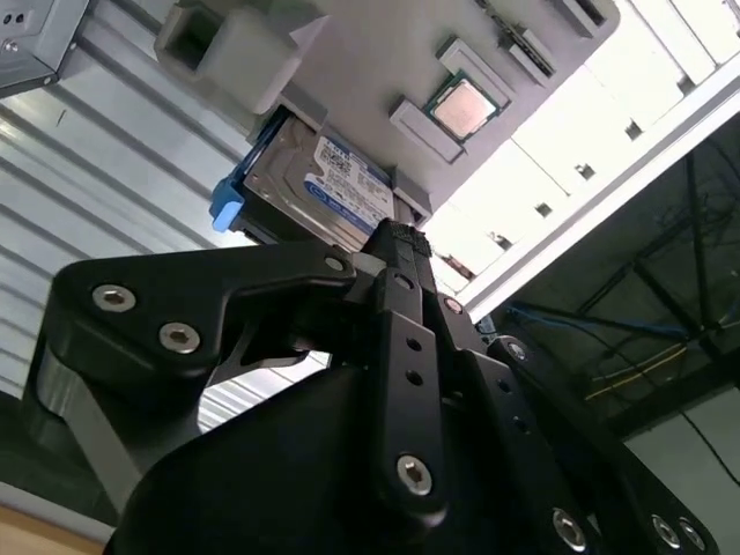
Range to point x=303, y=232 in m?
0.197 meters

Camera distance of the disk located at x=317, y=184 in m?
0.231 meters

Between point x=346, y=88 and point x=517, y=298, how much farther out is the latter in m?
1.066 meters

Which has more distance from the camera: point x=664, y=524 or point x=666, y=227?
point x=666, y=227

How far into the scene is point x=145, y=382, counting from the camera in m?
0.068 meters

